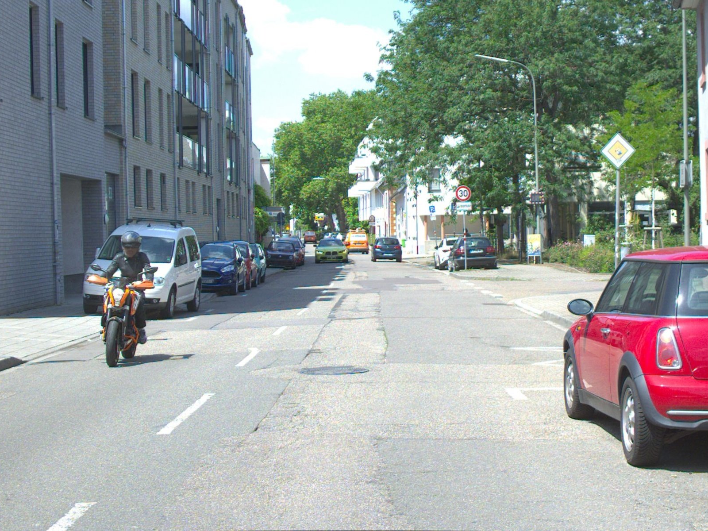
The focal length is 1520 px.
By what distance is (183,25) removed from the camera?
5480 cm

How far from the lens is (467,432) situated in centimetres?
1165

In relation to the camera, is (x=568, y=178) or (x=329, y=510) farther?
(x=568, y=178)

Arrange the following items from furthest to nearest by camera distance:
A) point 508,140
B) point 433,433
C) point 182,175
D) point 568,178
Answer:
1. point 568,178
2. point 508,140
3. point 182,175
4. point 433,433

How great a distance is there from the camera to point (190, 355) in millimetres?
20317

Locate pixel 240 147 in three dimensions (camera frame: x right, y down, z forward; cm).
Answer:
(-555, -573, 7388)

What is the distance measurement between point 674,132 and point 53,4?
24.8 metres

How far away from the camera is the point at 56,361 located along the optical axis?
2035cm

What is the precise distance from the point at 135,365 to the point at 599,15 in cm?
4954

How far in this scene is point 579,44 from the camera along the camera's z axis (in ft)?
235

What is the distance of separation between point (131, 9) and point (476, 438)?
3421 cm

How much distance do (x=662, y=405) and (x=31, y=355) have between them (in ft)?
43.2

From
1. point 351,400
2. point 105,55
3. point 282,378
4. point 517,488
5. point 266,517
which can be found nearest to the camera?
point 266,517

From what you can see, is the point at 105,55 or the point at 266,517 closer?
the point at 266,517

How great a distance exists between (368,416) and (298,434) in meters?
1.20

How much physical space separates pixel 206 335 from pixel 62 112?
10760 millimetres

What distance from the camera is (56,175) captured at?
32966 millimetres

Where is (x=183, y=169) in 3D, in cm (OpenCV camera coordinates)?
(-607, -340, 5397)

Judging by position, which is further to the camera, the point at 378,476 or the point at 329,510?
the point at 378,476

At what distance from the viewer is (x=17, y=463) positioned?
35.2ft

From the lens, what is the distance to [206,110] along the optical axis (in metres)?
65.7

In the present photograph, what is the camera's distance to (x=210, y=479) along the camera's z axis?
9.58 metres

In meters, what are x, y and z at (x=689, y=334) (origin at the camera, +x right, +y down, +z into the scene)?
(2.12, 0.43, 9.59)
